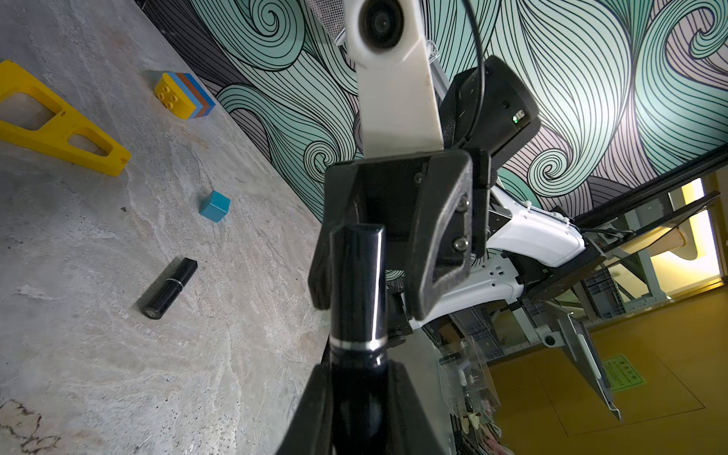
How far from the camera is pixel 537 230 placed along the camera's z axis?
1.121 feet

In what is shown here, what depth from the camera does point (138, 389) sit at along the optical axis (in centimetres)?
24.4

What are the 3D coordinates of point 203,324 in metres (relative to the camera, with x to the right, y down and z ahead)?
(-0.196, 0.110, 0.322)

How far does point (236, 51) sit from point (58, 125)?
42.8 cm

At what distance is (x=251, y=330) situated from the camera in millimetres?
372

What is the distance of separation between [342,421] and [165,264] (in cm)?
34.1

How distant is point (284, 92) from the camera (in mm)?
632

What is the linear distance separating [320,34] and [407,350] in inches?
30.87

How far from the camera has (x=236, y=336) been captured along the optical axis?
0.349 m

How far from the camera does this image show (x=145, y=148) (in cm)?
37.7

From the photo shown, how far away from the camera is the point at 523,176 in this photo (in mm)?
659

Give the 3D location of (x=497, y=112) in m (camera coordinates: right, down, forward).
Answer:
(0.101, -0.082, 0.186)

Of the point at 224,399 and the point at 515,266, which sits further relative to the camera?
the point at 515,266

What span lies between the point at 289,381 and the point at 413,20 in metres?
0.421

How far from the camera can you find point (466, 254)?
0.455 feet

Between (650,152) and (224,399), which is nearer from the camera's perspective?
(224,399)

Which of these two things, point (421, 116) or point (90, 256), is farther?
point (90, 256)

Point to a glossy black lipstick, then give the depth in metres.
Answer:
(357, 284), 0.080 metres
